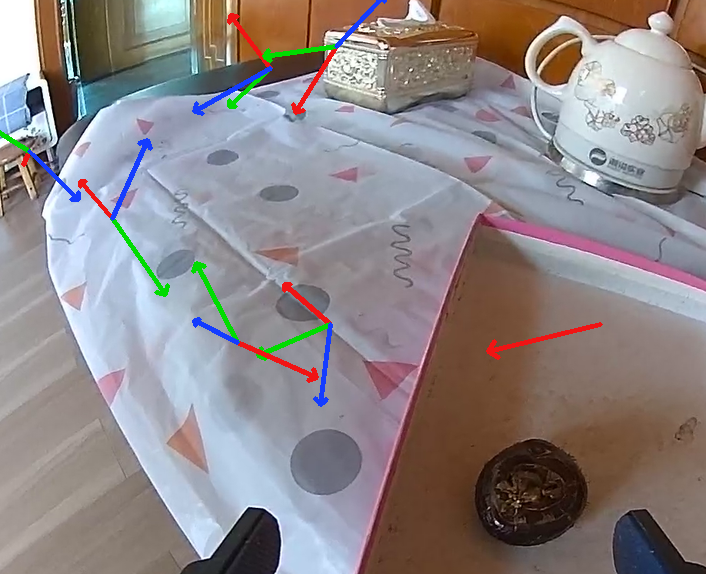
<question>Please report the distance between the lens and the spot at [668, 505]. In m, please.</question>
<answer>0.164</answer>
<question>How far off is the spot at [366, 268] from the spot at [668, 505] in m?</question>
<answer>0.219</answer>
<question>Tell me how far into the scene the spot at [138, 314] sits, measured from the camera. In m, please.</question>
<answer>0.283</answer>
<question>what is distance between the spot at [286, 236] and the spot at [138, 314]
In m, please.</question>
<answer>0.113</answer>
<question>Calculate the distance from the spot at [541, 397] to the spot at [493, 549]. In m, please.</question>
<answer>0.086</answer>
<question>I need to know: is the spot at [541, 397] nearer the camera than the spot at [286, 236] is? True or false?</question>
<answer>true</answer>
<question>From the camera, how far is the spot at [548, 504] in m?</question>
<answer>0.149</answer>
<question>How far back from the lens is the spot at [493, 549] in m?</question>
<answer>0.157</answer>
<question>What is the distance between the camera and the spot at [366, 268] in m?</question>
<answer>0.299</answer>
